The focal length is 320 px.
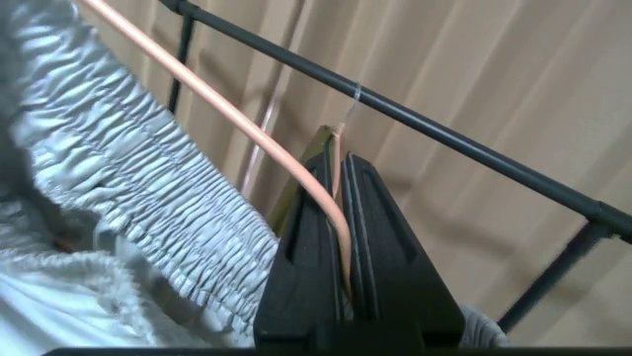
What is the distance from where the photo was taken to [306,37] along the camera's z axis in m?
0.554

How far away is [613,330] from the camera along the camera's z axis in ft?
1.939

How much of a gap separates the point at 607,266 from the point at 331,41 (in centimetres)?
61.3

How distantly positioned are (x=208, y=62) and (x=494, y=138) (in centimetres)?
58.9

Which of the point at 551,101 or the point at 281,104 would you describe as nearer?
the point at 551,101

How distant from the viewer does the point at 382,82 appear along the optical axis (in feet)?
1.770

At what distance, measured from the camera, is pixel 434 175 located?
574 mm

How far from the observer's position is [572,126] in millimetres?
467

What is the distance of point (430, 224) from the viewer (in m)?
0.617

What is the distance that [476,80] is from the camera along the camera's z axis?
487 millimetres

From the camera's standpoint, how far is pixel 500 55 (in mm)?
463

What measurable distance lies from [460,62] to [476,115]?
8.6cm

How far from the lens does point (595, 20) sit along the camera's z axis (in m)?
0.410

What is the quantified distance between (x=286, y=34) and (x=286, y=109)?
15.8 centimetres

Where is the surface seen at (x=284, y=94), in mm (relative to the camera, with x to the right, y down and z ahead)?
(-63, -179, 673)

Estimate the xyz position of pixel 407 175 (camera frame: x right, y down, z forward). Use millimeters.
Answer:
(172, -7, 593)

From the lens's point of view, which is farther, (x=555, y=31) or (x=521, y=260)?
(x=521, y=260)

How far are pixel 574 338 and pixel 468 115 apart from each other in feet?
1.674

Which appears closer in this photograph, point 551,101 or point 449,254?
point 551,101

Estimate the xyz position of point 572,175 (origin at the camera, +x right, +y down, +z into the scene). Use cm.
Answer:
(40.9, -0.7, 50.1)

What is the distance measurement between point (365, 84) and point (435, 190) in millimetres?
229
